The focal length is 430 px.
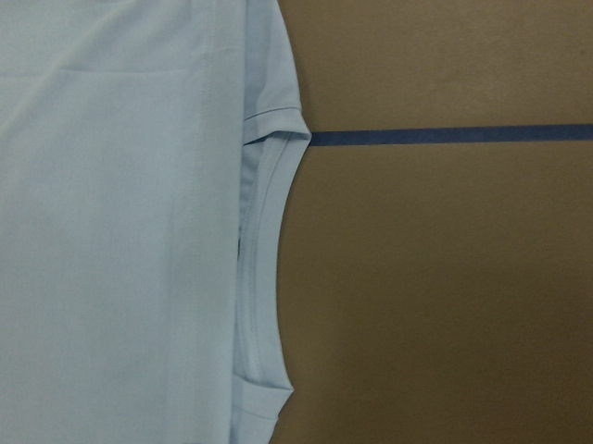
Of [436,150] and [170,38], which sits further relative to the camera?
[170,38]

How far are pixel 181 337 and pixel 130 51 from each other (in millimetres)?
216

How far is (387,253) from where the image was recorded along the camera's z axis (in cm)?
26.0

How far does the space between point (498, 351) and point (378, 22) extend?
22.2 cm

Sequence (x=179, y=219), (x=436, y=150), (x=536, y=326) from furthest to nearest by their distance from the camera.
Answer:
(x=179, y=219), (x=436, y=150), (x=536, y=326)

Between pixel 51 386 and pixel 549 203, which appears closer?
pixel 549 203

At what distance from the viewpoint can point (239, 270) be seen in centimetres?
27.3

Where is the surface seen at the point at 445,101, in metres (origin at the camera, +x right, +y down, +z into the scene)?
(0.093, -0.076, 0.271)

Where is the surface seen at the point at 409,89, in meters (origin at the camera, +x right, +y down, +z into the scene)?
(0.072, -0.085, 0.277)

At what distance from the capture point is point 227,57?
30.6 centimetres

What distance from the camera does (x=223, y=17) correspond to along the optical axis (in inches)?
12.31

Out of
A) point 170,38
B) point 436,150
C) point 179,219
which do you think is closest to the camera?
point 436,150

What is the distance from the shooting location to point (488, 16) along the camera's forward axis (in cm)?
27.7

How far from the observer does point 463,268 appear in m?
0.25

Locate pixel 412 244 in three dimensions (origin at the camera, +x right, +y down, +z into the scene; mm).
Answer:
(69, 15, 258)

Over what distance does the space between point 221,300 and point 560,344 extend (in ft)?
0.64

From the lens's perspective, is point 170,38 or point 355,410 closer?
point 355,410

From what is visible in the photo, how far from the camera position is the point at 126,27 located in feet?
1.08

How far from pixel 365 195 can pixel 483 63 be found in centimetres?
11.3

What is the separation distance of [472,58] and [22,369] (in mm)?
361

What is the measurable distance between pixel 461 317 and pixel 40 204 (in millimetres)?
296

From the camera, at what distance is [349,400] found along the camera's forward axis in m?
0.25

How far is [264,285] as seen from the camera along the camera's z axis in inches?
10.60
